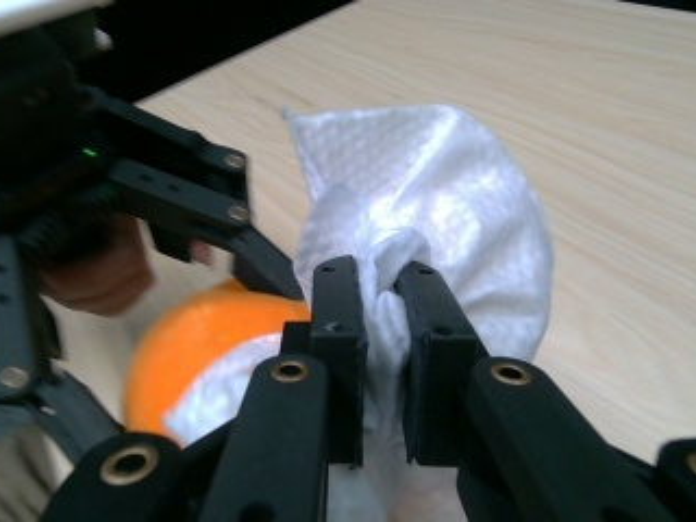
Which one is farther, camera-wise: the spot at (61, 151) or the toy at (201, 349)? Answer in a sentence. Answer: The spot at (61, 151), it's more distant.
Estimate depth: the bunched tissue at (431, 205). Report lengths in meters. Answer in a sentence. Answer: I'd say 0.109 metres.
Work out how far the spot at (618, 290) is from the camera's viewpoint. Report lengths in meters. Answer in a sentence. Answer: The depth is 0.248 metres.
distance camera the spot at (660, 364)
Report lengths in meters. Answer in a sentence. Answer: That's 0.218 metres.
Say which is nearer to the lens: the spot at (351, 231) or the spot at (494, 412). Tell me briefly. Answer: Should be the spot at (494, 412).
